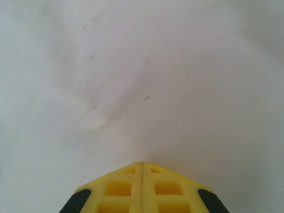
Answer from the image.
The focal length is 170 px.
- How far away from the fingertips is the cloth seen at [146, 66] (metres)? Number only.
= 0.060
